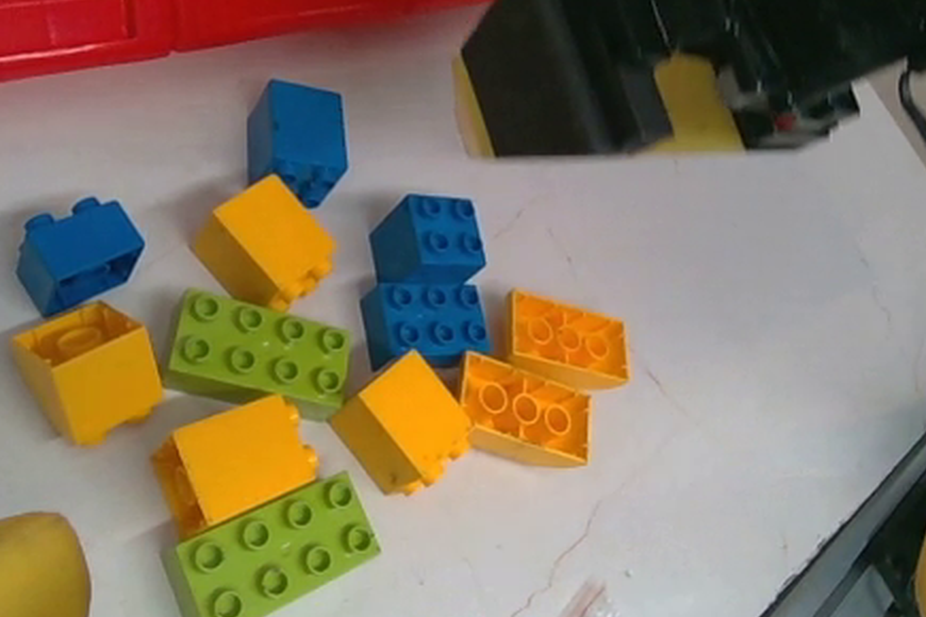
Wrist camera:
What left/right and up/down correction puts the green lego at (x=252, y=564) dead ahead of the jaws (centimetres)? Left: 7.6 cm and down: 13.3 cm.
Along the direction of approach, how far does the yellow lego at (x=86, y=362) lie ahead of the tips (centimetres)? About 14.5 cm.
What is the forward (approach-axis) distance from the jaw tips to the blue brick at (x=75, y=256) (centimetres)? About 16.8 cm.
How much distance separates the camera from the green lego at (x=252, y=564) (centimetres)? About 26.3 cm.
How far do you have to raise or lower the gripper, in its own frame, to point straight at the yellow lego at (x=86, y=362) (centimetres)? Down: 7.2 cm.
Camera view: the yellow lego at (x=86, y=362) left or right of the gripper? Left.
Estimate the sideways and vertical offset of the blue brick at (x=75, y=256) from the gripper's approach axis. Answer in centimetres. Left: 13.4 cm and down: 4.7 cm.
